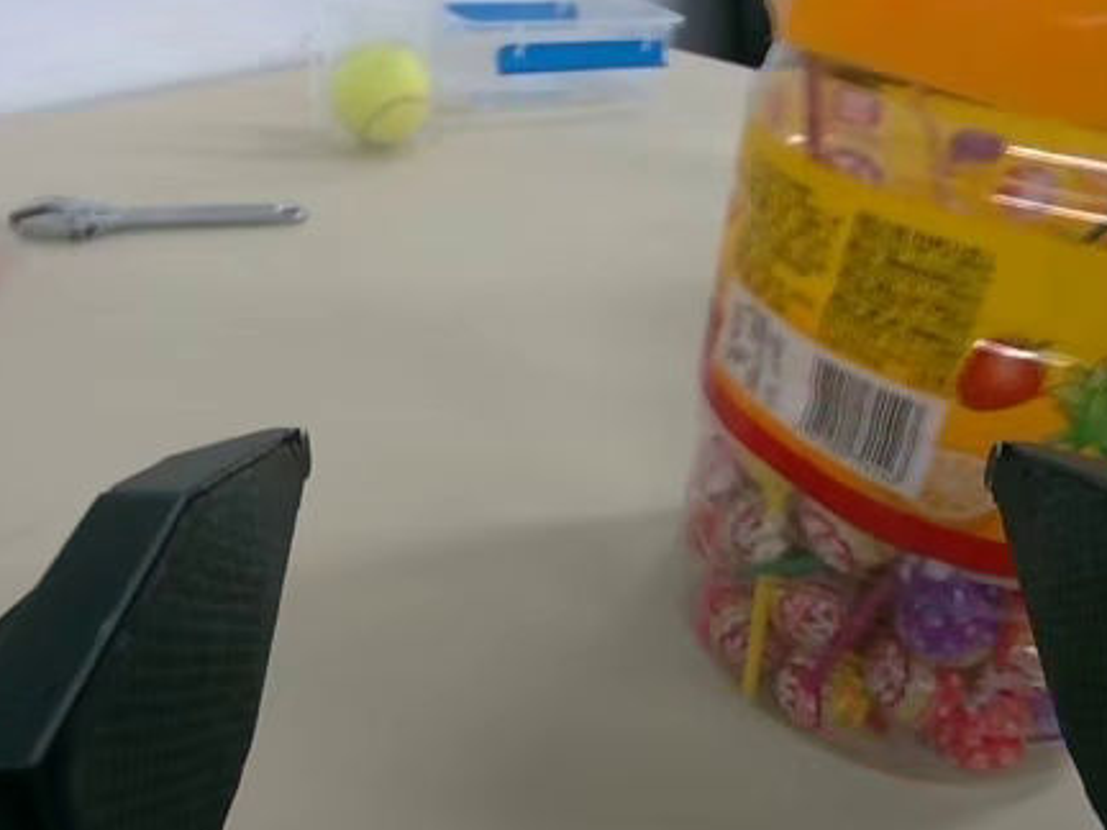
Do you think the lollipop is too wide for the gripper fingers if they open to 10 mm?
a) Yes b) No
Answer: a
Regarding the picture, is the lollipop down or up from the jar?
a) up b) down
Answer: b
